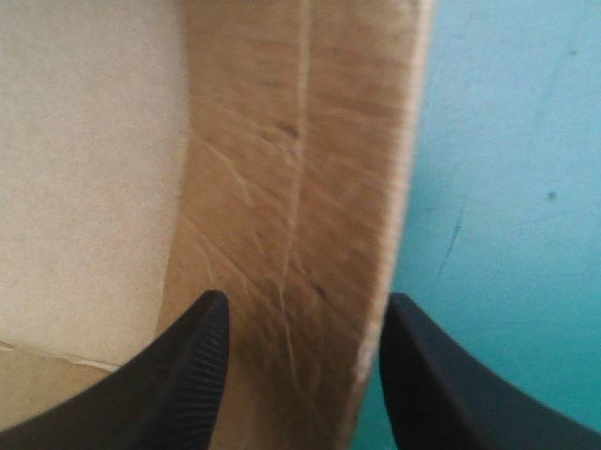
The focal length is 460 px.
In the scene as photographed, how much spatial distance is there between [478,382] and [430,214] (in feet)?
0.38

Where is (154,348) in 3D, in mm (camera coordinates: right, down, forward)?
(-28, 28, 89)

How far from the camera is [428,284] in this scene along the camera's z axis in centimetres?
19.7

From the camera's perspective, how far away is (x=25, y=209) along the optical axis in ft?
0.67

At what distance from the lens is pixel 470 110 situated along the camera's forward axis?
18.1 cm

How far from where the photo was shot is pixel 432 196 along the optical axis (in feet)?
0.62

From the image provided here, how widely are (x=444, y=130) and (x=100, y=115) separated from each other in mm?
140

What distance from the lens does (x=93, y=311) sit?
0.698 ft

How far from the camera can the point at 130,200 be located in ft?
0.66

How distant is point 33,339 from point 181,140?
12.0 centimetres

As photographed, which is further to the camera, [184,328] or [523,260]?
[523,260]

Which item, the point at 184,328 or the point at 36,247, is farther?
the point at 36,247

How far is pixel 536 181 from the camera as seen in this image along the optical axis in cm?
18.4

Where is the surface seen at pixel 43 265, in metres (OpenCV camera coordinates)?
(-0.115, 0.028, 0.210)

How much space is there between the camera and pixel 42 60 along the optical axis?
0.19 m

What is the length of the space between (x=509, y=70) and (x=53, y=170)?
0.19m
